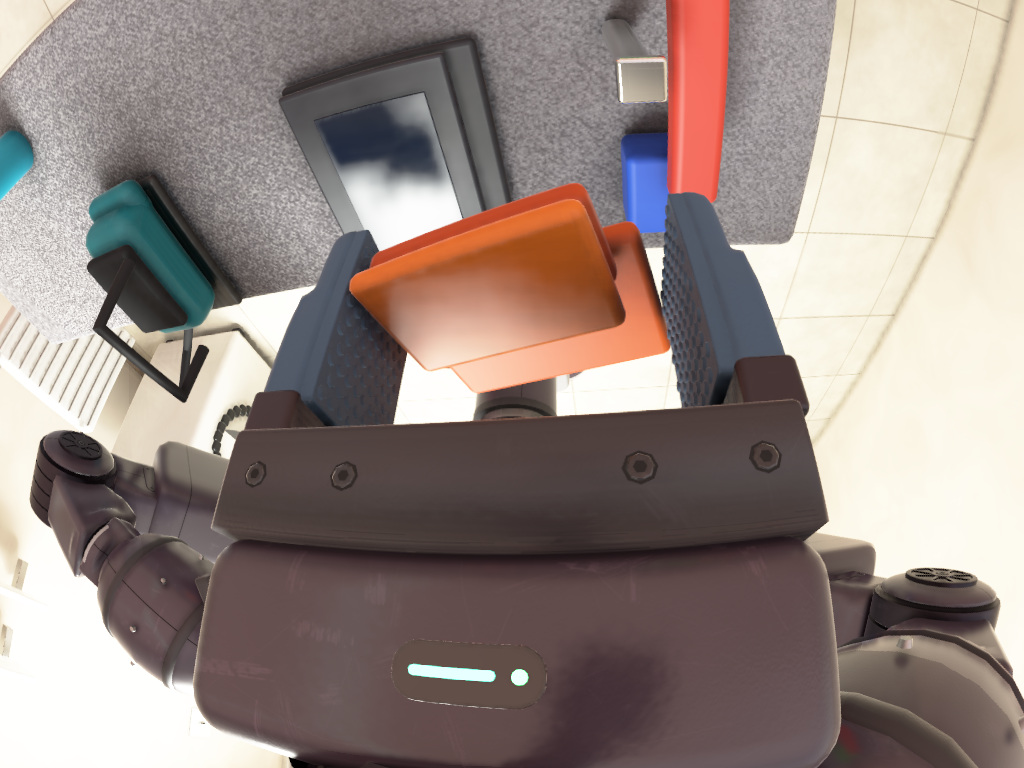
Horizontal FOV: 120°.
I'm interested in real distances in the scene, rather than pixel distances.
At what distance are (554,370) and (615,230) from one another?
2.17 inches

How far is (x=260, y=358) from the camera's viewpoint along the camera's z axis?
209.4cm

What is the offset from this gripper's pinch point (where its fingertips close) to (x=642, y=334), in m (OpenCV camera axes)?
(0.035, 0.018, 0.010)

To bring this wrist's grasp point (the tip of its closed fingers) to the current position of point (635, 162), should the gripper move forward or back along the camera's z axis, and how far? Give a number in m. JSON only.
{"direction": "forward", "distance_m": 0.235}

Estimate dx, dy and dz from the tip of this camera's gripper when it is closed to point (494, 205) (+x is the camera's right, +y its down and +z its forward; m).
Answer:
(-0.020, -0.140, 0.323)

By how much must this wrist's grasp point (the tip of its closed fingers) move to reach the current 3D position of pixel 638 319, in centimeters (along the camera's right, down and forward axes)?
(3.2, 1.5, 0.5)

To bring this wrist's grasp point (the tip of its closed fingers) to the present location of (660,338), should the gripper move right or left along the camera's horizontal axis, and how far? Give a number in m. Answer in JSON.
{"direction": "right", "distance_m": 0.041}

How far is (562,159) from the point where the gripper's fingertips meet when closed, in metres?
0.340

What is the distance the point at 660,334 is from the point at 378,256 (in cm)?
8.1

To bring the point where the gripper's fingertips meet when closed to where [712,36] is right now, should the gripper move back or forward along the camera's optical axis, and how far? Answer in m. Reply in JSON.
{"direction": "forward", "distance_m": 0.113}

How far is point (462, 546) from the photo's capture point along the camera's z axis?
0.061 m

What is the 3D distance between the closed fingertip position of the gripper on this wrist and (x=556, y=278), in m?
0.033

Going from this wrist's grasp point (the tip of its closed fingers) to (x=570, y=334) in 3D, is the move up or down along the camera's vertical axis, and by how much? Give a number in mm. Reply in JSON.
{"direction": "down", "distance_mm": 21}

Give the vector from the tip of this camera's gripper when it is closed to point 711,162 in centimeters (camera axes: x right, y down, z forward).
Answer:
(14.8, -13.5, 19.5)

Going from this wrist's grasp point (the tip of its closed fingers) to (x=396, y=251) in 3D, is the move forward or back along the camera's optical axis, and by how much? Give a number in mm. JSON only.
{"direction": "back", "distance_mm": 19}

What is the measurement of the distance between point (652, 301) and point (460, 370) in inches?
2.55

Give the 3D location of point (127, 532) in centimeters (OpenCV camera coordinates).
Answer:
(-35.2, 13.6, 33.4)

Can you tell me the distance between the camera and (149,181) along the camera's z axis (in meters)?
0.404

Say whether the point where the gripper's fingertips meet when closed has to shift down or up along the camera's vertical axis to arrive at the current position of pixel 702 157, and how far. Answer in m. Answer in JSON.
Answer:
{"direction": "up", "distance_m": 0.138}

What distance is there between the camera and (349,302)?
0.106 meters
